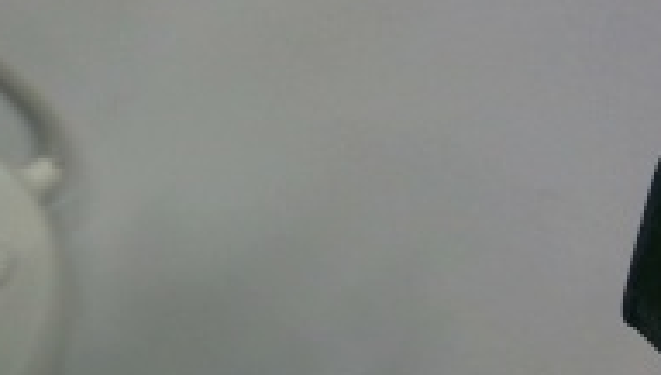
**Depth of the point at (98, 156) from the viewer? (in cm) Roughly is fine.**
25

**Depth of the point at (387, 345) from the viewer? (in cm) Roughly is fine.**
22

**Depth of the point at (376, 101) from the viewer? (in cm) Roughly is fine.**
28

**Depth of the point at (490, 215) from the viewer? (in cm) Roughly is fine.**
26

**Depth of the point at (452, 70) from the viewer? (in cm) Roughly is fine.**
30

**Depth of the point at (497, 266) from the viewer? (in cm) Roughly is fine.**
25

